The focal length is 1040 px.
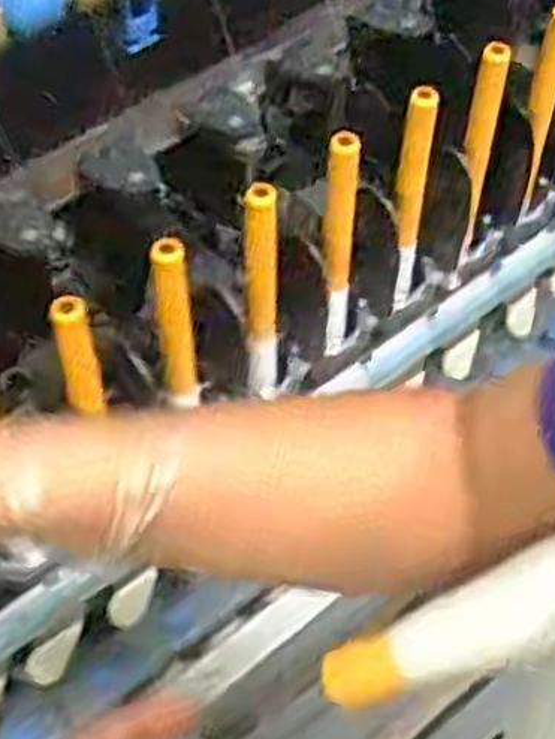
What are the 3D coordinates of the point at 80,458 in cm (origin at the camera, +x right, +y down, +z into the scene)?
(-7.2, 3.2, 37.7)

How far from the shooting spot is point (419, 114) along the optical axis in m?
0.690

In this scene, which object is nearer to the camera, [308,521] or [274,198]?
[308,521]

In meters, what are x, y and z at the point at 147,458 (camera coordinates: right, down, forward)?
(-0.048, 0.033, 0.385)

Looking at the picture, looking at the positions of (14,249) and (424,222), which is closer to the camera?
(14,249)

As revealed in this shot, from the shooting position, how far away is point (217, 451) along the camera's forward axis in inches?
15.49

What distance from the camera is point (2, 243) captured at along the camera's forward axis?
0.544 metres

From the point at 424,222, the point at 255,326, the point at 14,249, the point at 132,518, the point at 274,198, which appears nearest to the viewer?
the point at 132,518

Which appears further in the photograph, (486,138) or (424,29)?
(486,138)

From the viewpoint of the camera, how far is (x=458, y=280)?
82.8cm

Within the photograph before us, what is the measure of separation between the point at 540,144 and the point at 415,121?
15.6 centimetres

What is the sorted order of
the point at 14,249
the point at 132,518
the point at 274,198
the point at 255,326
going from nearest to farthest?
the point at 132,518
the point at 14,249
the point at 274,198
the point at 255,326

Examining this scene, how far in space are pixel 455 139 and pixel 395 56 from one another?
10.8cm

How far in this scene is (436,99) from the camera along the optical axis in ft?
2.228

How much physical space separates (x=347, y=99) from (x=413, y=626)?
0.421 metres

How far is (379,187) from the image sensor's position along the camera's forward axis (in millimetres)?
726

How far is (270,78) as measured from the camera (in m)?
0.649

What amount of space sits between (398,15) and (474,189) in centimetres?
16.2

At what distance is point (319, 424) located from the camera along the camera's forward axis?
0.402m

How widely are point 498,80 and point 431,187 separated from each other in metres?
0.095

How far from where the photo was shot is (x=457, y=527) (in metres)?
0.397

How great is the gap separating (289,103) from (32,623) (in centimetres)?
38.3

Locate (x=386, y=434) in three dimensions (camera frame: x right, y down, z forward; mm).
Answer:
(41, 24, 398)
